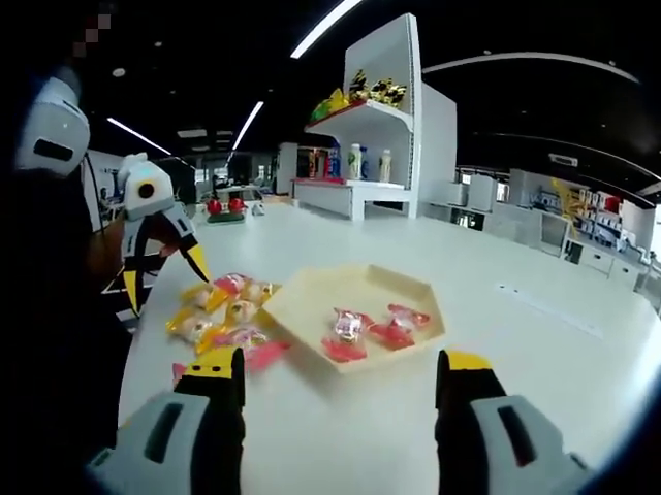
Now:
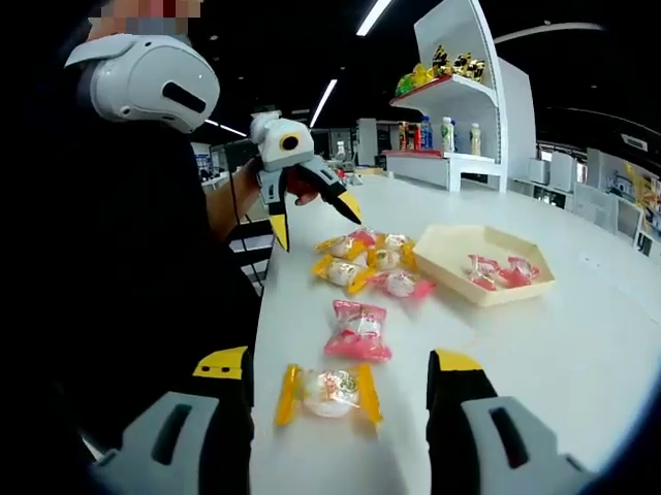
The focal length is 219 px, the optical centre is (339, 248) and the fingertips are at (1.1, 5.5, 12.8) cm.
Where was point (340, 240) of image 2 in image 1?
[203, 289]
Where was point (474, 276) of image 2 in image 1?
[333, 338]
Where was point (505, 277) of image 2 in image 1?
[380, 334]
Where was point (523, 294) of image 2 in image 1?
[401, 355]
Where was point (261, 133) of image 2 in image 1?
[124, 178]
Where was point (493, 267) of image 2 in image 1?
[360, 324]
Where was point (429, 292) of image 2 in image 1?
[278, 356]
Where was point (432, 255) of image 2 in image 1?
[285, 311]
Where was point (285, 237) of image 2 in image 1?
[135, 296]
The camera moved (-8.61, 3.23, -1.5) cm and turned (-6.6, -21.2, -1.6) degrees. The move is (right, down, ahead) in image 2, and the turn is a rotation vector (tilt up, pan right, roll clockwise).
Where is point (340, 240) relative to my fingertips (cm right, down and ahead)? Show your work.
Match in image 1: (203, 289)
Lens distortion: too large to triangulate
Estimated depth: about 33.3 cm
Right of the camera = (x - centre x) * depth / focal length = (340 - 339) * 33.3 / 219 = 0.2 cm
Down from the camera = (y - centre y) * depth / focal length = (240 - 248) * 33.3 / 219 = -1.2 cm
Offset = (right, down, depth) - fingertips = (0.2, -1.2, 33.3) - (1.1, 5.5, 12.8) = (-0.9, -6.7, 20.5) cm
Is that point where the fingertips would close? no
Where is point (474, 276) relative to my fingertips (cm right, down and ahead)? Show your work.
Match in image 1: (333, 338)
Lens distortion: too large to triangulate
Estimated depth: about 21.3 cm
Right of the camera: about 15.3 cm
Down from the camera: about 3.3 cm
Offset = (right, down, depth) - fingertips = (15.3, 3.3, 21.3) - (1.1, 5.5, 12.8) = (14.2, -2.2, 8.5) cm
Is that point where the fingertips would close? no
